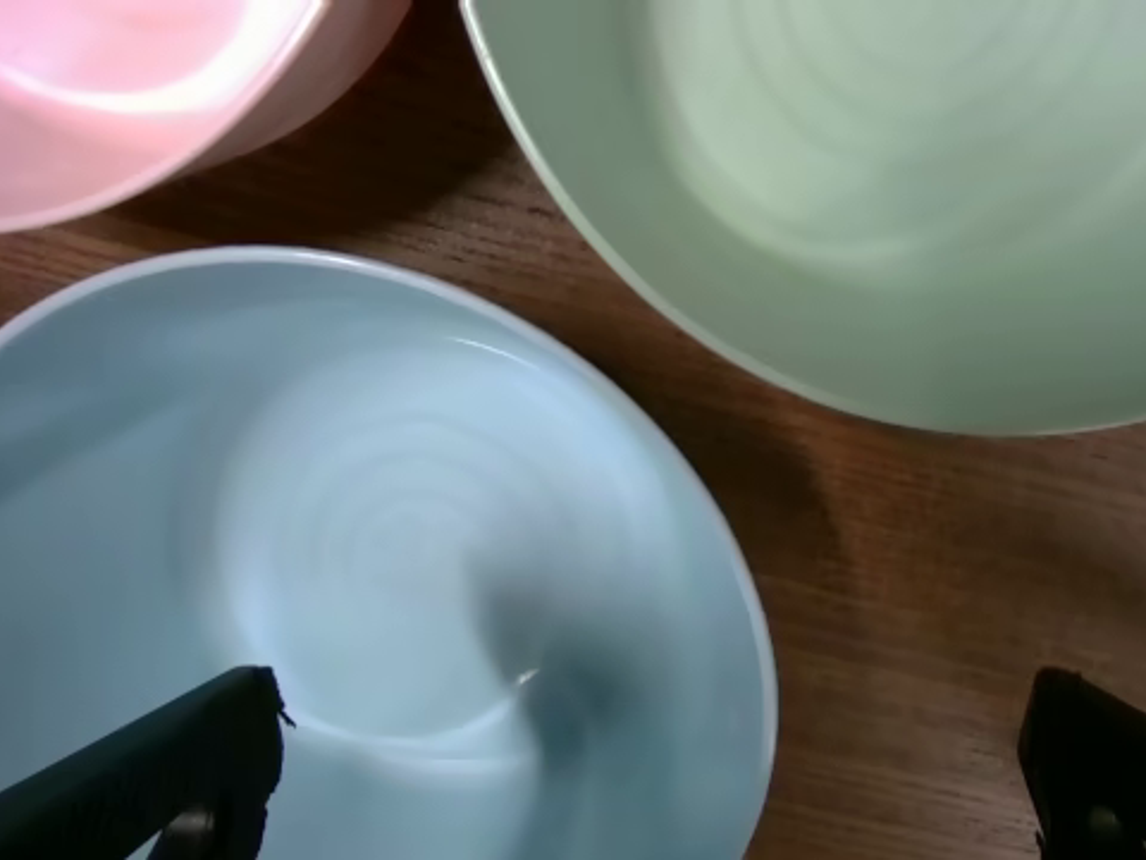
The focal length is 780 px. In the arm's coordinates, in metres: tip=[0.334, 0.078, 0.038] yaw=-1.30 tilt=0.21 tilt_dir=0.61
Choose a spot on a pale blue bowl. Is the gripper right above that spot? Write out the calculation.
Pale blue bowl: at (297, 576)
Spot straight below the gripper: (668, 563)
Error right in the image ≈ -0.071 m
Error up in the image ≈ -0.009 m
Image right, in the arm's axes = (cos(yaw), sin(yaw)) = (cos(-1.30), sin(-1.30)) = (0.267, -0.964)
Image up, in the arm's axes = (-sin(yaw), cos(yaw)) = (0.964, 0.267)
Move = error right × image right + error up × image up = -0.071 × (0.267, -0.964) + (-0.009) × (0.964, 0.267) = (-0.028, 0.066) m
Target = tip + move = (0.334, 0.078) + (-0.028, 0.066) = (0.306, 0.144) m
Distance to move = √((-0.028)² + 0.066²) = 0.072 m
Lined up (within 0.02 m)? 0.072 ≥ 0.02, so no
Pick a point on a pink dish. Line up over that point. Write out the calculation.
Pink dish: at (106, 96)
Spot straight below the gripper: (668, 563)
Error right in the image ≈ -0.094 m
Error up in the image ≈ 0.077 m
Image right, in the arm's axes = (cos(yaw), sin(yaw)) = (cos(-1.30), sin(-1.30)) = (0.267, -0.964)
Image up, in the arm's axes = (-sin(yaw), cos(yaw)) = (0.964, 0.267)
Move = error right × image right + error up × image up = -0.094 × (0.267, -0.964) + 0.077 × (0.964, 0.267) = (0.049, 0.111) m
Target = tip + move = (0.334, 0.078) + (0.049, 0.111) = (0.383, 0.189) m
Distance to move = √(0.049² + 0.111²) = 0.121 m
Lined up to begin with (within 0.02 m)? 0.121 ≥ 0.02, so no
